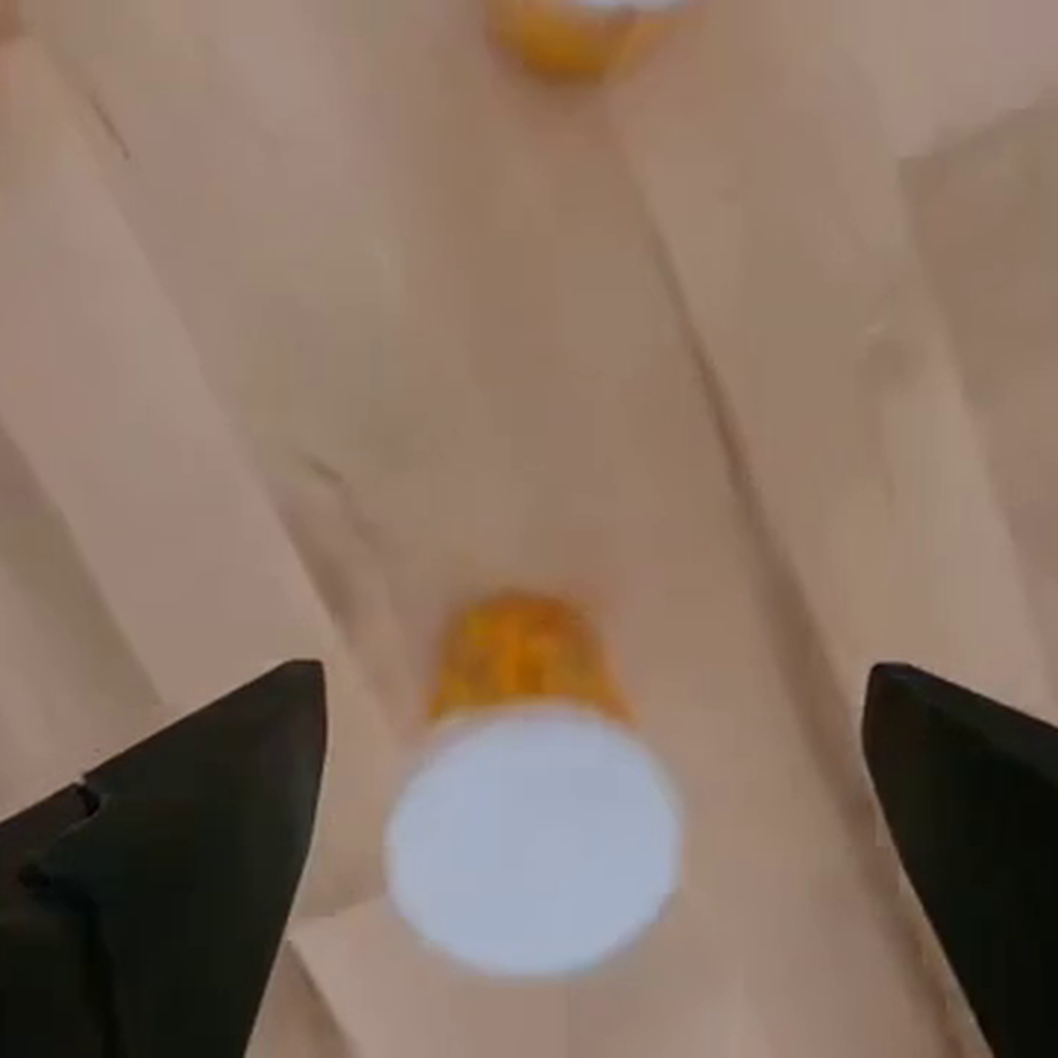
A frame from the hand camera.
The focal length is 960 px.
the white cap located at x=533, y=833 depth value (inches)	5.9
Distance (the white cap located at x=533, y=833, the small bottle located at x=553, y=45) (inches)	5.5
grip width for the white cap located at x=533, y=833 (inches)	1.8
